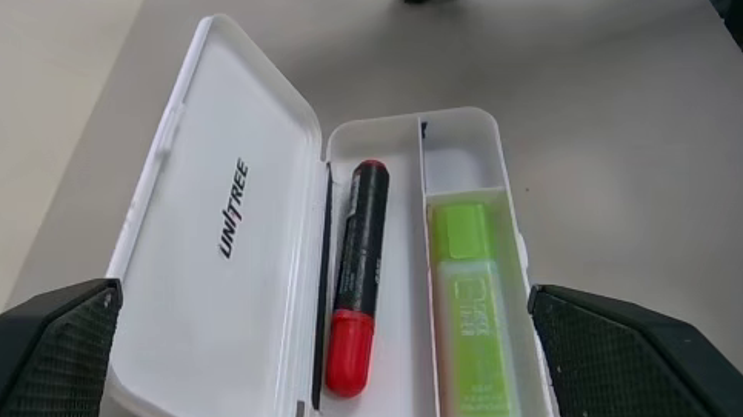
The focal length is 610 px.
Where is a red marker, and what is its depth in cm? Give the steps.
Pixel: (360, 276)
Endpoints: (338, 277), (377, 281)
Span in pixels = √((377 - 338)² + (281 - 277)²) = 39 px
Actual span ≈ 1.6 cm
Depth = focal length · actual span / span in pixels = 610 · 1.6 / 39 = 25.0 cm
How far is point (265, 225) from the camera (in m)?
0.25
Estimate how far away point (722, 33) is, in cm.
33.4
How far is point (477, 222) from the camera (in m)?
0.26
